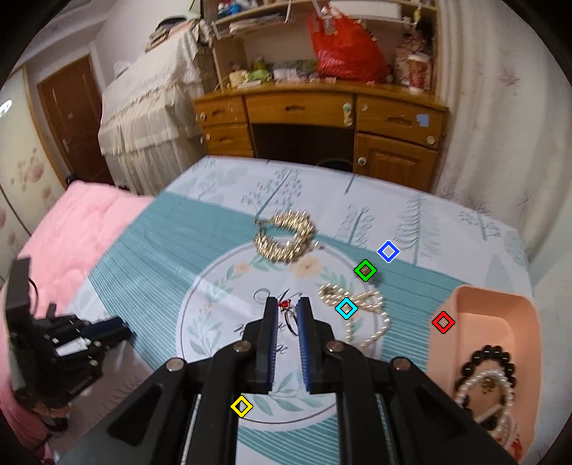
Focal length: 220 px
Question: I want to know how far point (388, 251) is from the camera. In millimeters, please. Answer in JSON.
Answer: {"answer_mm": 232}

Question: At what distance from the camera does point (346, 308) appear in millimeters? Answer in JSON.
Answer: {"answer_mm": 195}

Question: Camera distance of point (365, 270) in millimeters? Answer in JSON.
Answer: {"answer_mm": 205}

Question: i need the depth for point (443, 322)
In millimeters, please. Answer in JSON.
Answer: {"answer_mm": 143}

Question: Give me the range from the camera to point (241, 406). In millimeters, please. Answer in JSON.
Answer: {"answer_mm": 146}

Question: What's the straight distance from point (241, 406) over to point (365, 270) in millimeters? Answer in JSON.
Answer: {"answer_mm": 170}

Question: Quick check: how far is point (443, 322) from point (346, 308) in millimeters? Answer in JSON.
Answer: {"answer_mm": 94}

